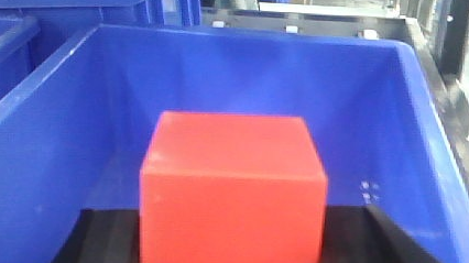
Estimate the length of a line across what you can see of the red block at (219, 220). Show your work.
True size ≈ 3.6 cm
Edge pixels: (139, 217), (324, 224)
Size in the image = √((324 - 139)² + (224 - 217)²) = 185 px
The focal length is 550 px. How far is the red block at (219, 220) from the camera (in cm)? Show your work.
Depth = focal length · true size / size in the image = 550 · 3.6 / 185 = 10.7 cm
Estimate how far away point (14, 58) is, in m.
0.59
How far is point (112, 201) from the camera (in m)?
0.59
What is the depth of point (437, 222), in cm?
35.2
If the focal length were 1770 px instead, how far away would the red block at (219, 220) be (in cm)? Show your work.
Depth = focal length · true size / size in the image = 1770 · 3.6 / 185 = 34.4 cm
